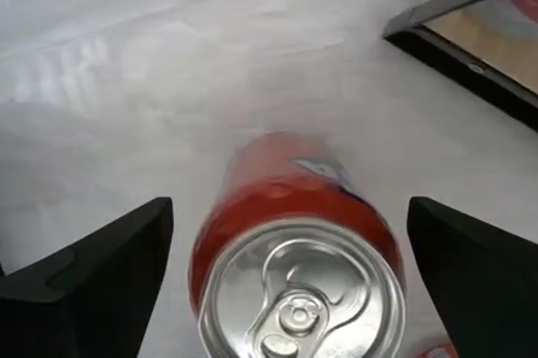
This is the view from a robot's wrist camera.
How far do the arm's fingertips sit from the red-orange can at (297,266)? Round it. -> 2 cm
